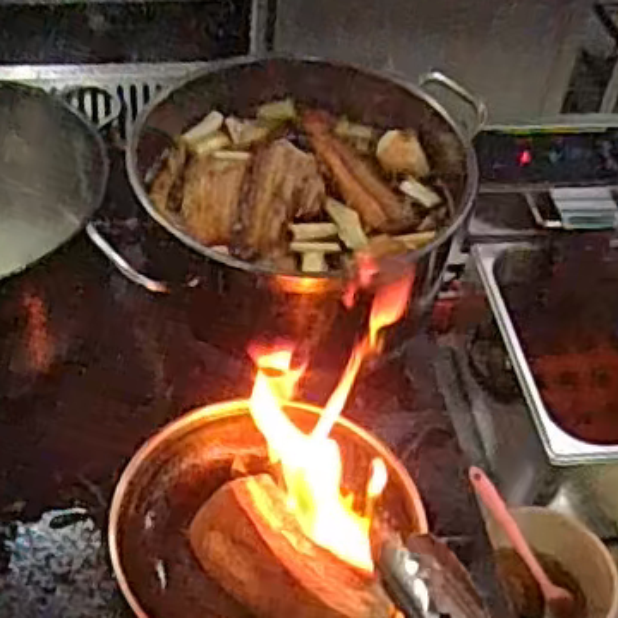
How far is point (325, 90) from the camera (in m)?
0.846
